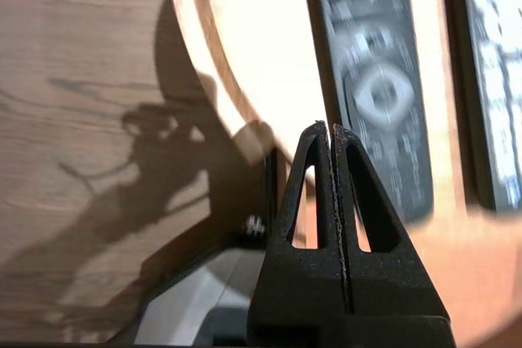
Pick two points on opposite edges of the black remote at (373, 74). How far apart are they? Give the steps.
Actual span ≈ 5.2 cm
Edges: (322, 83), (418, 67)
Span in the image = sqrt((418 - 322)^2 + (83 - 67)^2) = 97 px
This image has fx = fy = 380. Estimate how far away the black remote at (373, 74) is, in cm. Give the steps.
Depth = focal length * actual span / span in the image = 380 * 5.2 / 97 = 20.4 cm
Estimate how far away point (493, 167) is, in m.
0.219
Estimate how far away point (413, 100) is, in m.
0.203
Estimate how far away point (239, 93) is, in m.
0.206
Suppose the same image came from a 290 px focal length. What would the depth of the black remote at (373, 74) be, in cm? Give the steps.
Depth = focal length * actual span / span in the image = 290 * 5.2 / 97 = 15.5 cm
